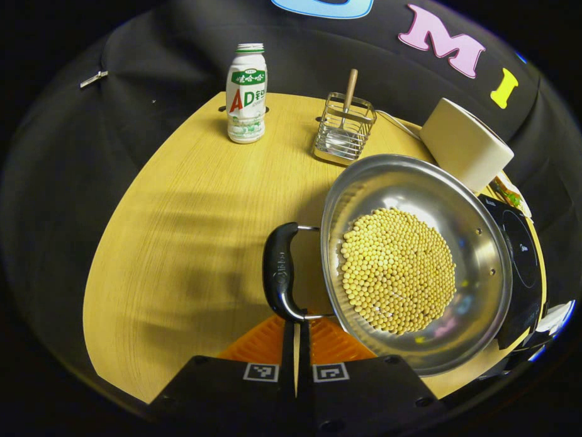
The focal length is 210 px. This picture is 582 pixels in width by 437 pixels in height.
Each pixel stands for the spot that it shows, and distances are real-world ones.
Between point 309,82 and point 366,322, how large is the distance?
2.253ft

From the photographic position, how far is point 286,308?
0.374ft

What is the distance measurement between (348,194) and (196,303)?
0.201 m

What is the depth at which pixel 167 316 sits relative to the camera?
0.488 ft

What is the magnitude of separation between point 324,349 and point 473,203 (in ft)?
0.940

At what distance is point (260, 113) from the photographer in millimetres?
271

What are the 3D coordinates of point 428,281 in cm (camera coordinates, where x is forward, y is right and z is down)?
(19.8, 16.8, 8.9)

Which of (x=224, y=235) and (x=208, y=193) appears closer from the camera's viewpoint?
(x=224, y=235)

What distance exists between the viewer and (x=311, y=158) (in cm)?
30.7

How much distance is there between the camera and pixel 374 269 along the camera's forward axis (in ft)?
0.669

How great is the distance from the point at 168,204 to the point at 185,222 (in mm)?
42

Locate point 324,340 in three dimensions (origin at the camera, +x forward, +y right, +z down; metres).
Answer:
(0.097, 0.018, 0.080)

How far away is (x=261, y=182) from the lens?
10.34 inches

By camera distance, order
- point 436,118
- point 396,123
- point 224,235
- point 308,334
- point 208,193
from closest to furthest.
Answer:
point 308,334
point 224,235
point 208,193
point 436,118
point 396,123

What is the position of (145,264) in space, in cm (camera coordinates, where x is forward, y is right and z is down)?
(17.3, -15.9, 5.5)

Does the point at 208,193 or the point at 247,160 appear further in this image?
the point at 247,160

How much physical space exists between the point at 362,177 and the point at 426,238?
138 mm

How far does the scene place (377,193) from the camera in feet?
0.794

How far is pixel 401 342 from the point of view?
150mm

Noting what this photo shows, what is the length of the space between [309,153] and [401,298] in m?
0.272

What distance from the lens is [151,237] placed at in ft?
0.634

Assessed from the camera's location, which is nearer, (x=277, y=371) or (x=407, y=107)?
(x=277, y=371)

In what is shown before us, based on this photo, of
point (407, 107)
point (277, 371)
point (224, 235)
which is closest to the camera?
point (277, 371)
